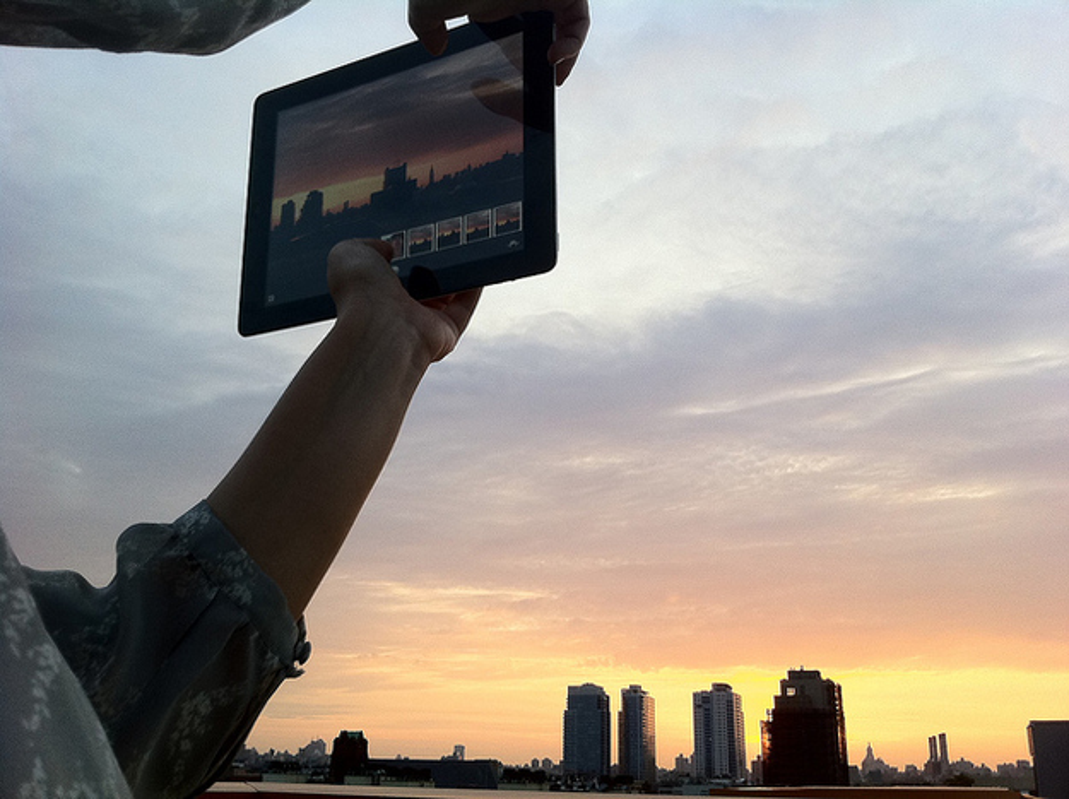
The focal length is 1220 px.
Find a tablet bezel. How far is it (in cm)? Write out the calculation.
Position in the image: (372, 72)
Endpoints: (245, 254), (553, 100)
Apparent span = √((553 − 245)² + (254 − 100)²) = 344 px
Actual span ≈ 25.0 cm
Distance from the camera = focal length × actual span ÷ apparent span = 1220 × 25.0 ÷ 344 = 88.7 cm
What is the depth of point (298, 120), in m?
0.938
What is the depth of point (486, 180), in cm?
85.9
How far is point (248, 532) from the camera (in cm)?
60.2
